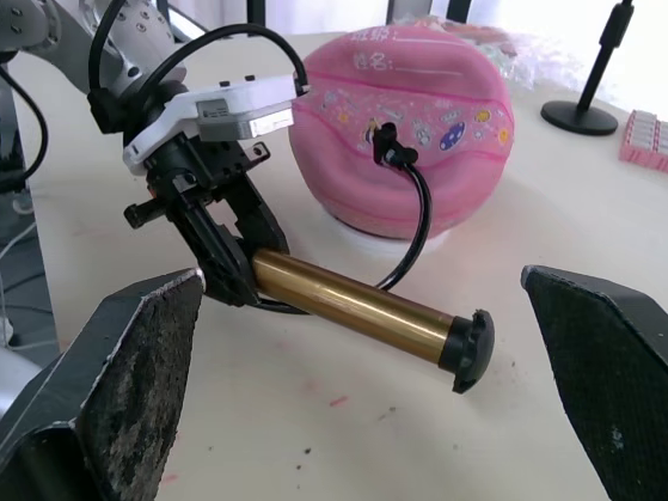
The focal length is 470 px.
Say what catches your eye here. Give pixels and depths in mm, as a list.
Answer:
- black hose [424,218]: 291 mm

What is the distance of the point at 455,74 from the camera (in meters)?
0.33

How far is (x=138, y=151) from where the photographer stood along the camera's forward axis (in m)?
0.25

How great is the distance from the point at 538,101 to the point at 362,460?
24.88 inches

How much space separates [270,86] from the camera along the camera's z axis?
0.766ft

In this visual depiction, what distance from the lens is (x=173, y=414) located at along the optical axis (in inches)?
3.26

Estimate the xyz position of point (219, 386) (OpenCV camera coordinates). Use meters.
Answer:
(-0.063, 0.074, 0.254)

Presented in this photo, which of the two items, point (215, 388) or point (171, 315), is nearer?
point (171, 315)

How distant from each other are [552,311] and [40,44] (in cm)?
29.6

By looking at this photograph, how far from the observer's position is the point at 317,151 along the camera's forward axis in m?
0.34

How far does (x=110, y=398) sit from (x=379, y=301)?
20.4cm

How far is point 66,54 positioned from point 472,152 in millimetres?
252

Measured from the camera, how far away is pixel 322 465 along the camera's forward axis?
229 millimetres

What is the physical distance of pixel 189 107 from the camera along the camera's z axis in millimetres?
234

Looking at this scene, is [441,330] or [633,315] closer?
[633,315]

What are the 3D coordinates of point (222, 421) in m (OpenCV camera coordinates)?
(-0.057, 0.088, 0.240)

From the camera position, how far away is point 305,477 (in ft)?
0.73

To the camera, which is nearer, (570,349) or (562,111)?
(570,349)
